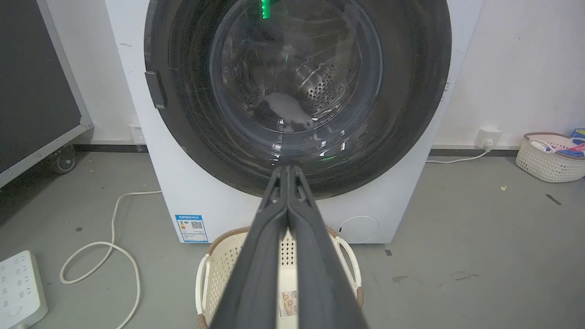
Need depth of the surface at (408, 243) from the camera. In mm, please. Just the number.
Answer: 692
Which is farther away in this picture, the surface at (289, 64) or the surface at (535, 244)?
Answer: surface at (535, 244)
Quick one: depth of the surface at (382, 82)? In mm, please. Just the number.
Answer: 398
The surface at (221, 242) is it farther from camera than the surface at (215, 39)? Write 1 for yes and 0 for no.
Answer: 1
